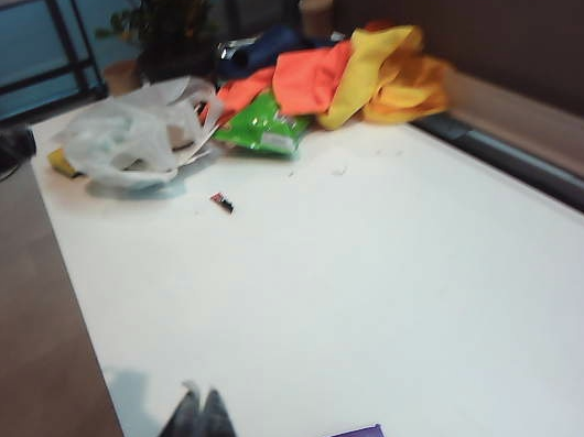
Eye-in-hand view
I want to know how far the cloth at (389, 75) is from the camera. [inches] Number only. 32.9
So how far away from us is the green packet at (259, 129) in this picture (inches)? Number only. 30.6
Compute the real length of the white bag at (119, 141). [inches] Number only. 9.5
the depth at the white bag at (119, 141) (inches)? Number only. 29.5
